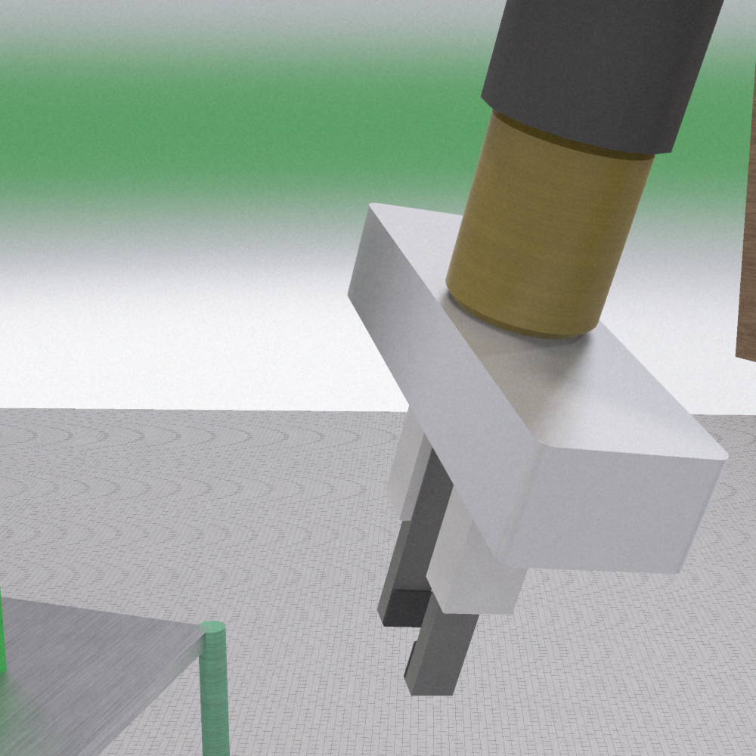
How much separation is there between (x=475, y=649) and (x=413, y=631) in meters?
0.17

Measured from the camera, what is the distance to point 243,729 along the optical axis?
7.800ft

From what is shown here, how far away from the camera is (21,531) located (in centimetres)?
346.9

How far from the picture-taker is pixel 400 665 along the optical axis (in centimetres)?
264.6

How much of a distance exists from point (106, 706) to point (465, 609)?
346mm

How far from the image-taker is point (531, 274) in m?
0.31

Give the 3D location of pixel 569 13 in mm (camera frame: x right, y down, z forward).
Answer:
(46, -87, 283)

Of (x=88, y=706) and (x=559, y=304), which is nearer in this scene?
(x=559, y=304)

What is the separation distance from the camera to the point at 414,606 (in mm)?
398

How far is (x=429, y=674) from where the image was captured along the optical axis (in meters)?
0.37

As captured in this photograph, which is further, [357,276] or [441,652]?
[357,276]

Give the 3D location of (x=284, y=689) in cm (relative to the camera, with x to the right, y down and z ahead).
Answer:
(-20.0, 66.7, 254.2)

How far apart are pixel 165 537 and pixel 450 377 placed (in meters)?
3.21

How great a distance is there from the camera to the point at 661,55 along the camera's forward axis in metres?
0.28

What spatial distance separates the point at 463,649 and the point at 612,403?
0.11 meters

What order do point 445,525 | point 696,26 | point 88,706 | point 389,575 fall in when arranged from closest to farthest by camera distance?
point 696,26 → point 445,525 → point 389,575 → point 88,706

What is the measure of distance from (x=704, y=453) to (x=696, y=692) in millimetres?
2416

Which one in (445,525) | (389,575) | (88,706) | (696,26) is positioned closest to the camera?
(696,26)

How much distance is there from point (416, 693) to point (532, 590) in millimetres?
2742

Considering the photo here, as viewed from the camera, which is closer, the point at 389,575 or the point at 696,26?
the point at 696,26

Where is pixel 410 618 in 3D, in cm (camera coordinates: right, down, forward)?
(1.1, 8.1, 40.0)

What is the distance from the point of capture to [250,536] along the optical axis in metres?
3.43

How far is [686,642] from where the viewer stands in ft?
9.04
